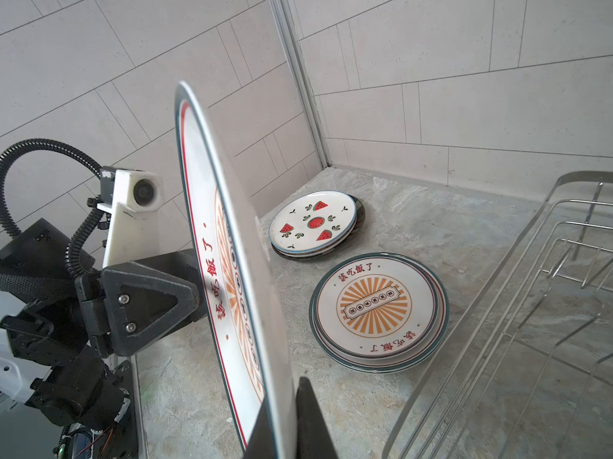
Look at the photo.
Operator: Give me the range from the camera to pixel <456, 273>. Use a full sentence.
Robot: The depth of pixel <456, 273> is 42.7 cm.
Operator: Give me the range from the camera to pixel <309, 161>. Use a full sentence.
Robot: The depth of pixel <309, 161> is 88.8 cm.
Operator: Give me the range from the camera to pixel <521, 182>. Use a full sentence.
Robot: The depth of pixel <521, 182> is 50.9 cm.
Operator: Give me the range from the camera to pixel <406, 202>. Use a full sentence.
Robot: The depth of pixel <406, 202> is 59.4 cm.
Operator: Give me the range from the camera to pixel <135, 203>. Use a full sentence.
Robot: The depth of pixel <135, 203> is 20.3 cm.
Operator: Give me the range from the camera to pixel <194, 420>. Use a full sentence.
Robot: The depth of pixel <194, 420> is 37.0 cm.
